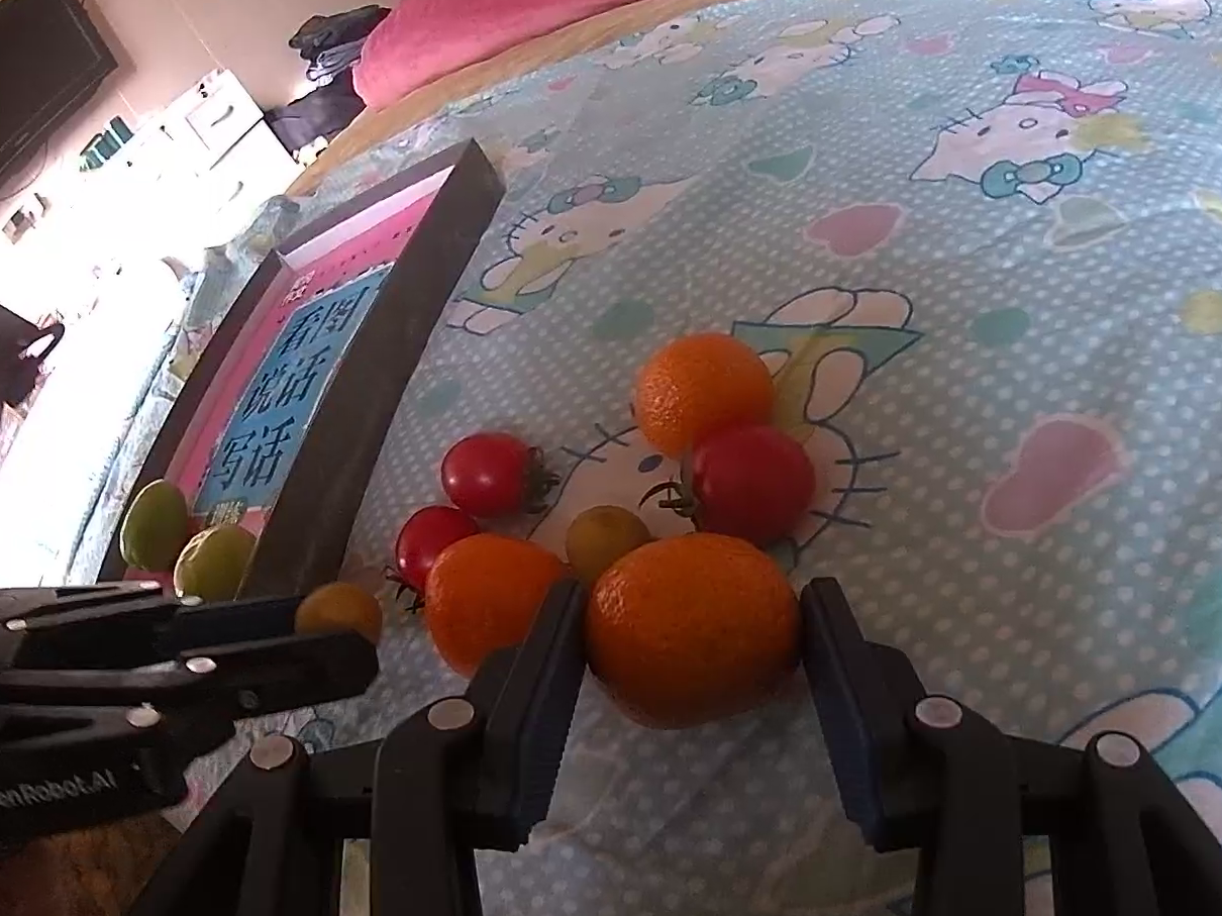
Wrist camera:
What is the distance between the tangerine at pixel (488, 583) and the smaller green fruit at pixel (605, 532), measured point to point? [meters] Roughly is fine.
0.03
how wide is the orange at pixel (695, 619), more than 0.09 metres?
no
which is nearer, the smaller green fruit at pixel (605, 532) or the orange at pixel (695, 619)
orange
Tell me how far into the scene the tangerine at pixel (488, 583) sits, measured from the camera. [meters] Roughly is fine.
0.15
